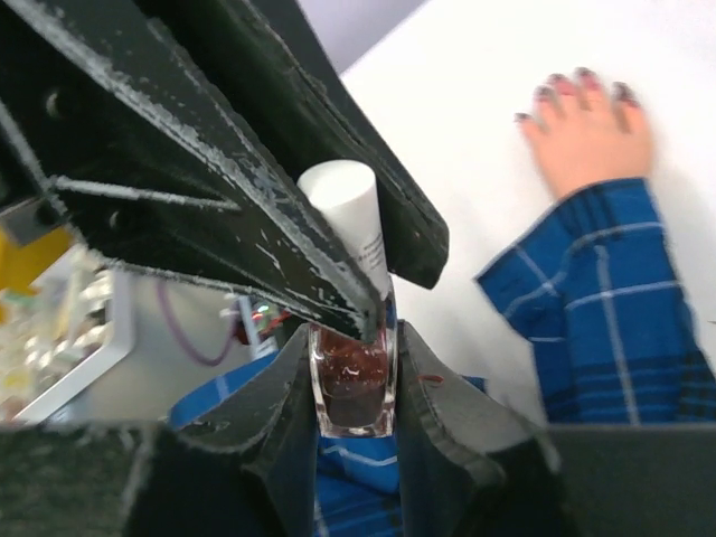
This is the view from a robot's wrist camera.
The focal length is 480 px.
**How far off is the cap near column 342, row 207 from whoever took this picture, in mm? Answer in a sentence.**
From where the picture was taken, the cap near column 342, row 207 is about 91 mm away.

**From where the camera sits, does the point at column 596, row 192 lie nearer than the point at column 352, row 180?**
no

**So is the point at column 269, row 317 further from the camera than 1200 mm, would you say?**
no

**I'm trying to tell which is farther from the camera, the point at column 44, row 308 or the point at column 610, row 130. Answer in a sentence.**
For the point at column 44, row 308 versus the point at column 610, row 130, the deeper object is the point at column 44, row 308.

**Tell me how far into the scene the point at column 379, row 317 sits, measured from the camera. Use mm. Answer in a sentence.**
The point at column 379, row 317 is at a depth of 97 mm.

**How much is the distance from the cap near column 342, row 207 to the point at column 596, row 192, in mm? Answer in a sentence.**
In the real scene, the cap near column 342, row 207 and the point at column 596, row 192 are separated by 304 mm, point to point.

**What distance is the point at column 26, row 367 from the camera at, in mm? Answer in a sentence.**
Looking through the camera, the point at column 26, row 367 is about 720 mm away.

